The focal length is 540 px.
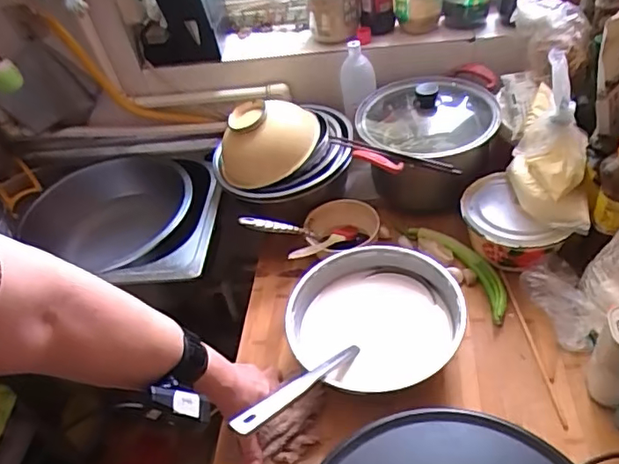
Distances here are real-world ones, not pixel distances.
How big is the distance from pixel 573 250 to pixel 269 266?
18.48 inches

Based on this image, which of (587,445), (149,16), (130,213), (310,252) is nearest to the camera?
(587,445)

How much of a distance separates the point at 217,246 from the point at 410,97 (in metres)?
0.669

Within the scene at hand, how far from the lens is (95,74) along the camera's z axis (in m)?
0.932

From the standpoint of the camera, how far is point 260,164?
0.882 meters

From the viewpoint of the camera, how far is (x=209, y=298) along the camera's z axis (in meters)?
1.401

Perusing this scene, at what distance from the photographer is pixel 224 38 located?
3.317 feet

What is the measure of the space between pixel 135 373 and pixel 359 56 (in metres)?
0.637

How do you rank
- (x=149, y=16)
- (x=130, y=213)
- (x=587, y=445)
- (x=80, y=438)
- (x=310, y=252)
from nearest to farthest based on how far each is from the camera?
(x=587, y=445) < (x=310, y=252) < (x=149, y=16) < (x=130, y=213) < (x=80, y=438)

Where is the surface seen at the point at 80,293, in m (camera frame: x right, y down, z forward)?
(-0.183, 0.050, 0.444)

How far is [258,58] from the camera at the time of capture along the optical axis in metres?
1.026

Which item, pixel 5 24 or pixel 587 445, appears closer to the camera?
pixel 587 445

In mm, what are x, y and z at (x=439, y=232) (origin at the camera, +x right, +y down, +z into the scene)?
(212, 1, 871)

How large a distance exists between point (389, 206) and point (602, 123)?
0.383 meters

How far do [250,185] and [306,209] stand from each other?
3.91 inches

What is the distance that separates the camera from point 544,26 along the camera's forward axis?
2.662ft

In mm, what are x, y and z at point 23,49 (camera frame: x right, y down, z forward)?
(-483, -309, 941)

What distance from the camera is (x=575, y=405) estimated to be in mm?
638

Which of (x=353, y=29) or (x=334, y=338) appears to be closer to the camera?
(x=334, y=338)

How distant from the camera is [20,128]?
1.037 metres

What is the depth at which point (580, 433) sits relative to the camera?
61.4cm

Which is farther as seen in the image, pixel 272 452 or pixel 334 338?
pixel 334 338

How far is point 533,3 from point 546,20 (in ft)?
0.131
